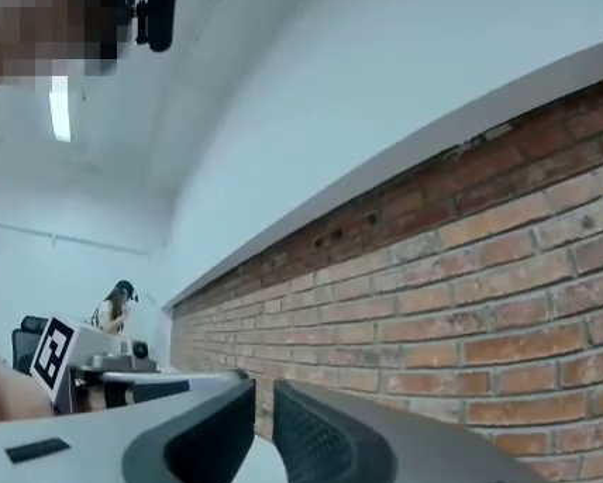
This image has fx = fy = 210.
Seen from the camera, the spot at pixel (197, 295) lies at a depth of 1.51 m.
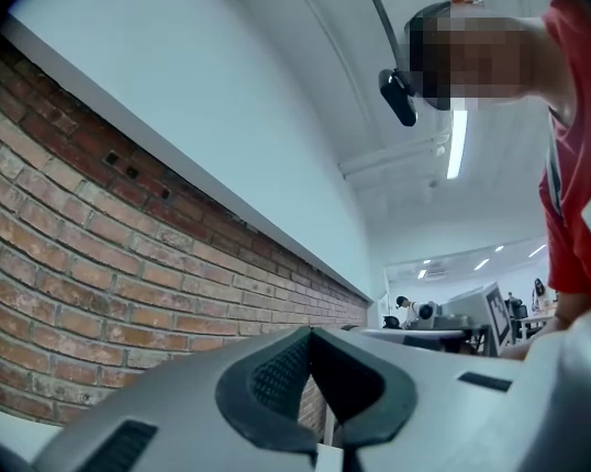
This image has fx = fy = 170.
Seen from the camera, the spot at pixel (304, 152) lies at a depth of 1.11 m.
